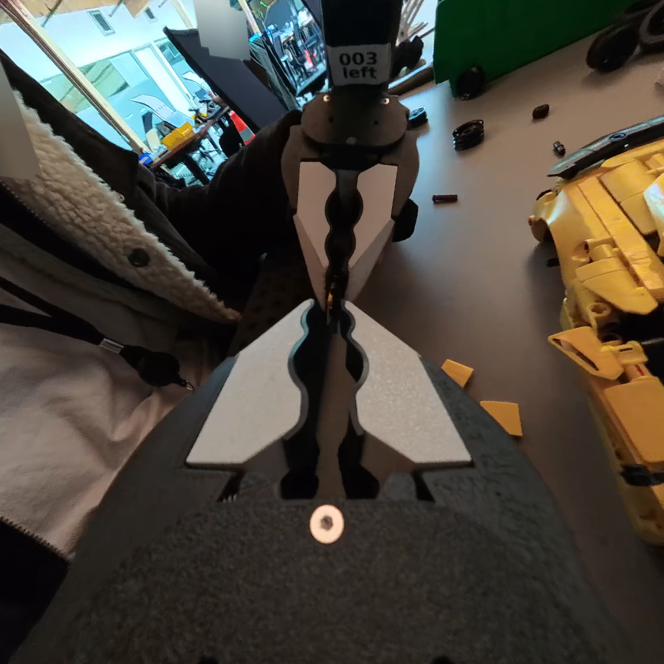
**Question:** At what distance from the camera does the green box located at [521, 36] appear (cm)? Number only.
**Answer:** 33.7

**Question:** Would the point at [126, 75] be farther from the viewpoint than the dark pin located at [444, 198]?
**Answer:** yes

**Question:** Distance of the green box located at [521, 36] relative to the dark pin located at [444, 198] (cm)? Number only.
**Answer:** 26.9

**Question:** Is the point at [560, 486] further back in the scene than the point at [48, 406]?
**Answer:** no

**Question:** The point at [289, 371] or the point at [119, 356]: which one is nearer the camera?
**Answer:** point at [289, 371]

**Question:** In this picture, how far from the camera is the point at [99, 586] (cm)? Number only.
**Answer:** 4.6

